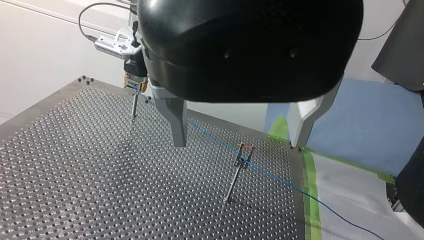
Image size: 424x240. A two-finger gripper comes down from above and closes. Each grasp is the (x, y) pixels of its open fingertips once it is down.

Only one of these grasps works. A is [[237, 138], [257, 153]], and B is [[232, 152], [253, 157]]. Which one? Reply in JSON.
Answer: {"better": "B", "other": "misses"}

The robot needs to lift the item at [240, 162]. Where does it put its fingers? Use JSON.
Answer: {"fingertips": [[229, 155], [255, 155]]}

